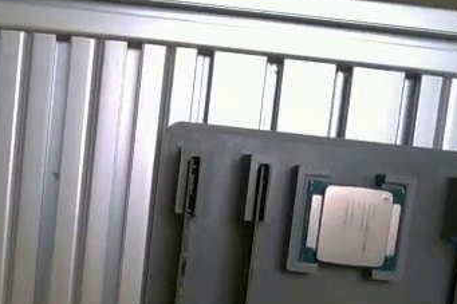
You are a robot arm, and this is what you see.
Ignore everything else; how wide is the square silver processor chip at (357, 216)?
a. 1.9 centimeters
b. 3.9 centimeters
b

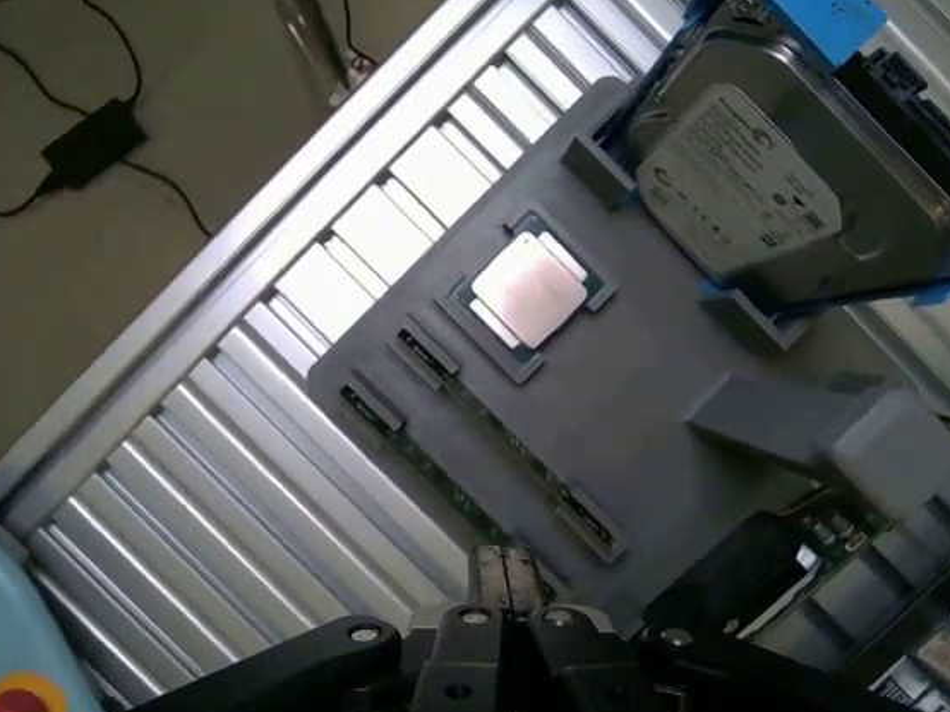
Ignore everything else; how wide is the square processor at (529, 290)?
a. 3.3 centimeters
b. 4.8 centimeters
b

